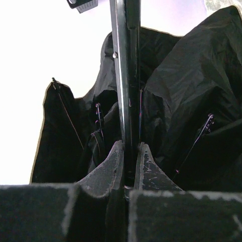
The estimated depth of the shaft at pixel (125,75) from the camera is 9.1 cm.
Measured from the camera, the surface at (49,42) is 50.1 cm away.
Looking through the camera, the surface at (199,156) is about 21.9 cm away.
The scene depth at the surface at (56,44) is 50.7 cm.
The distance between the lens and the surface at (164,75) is 24.4 cm.
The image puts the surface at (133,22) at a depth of 7.7 cm.
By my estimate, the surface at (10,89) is 48.8 cm from the camera.
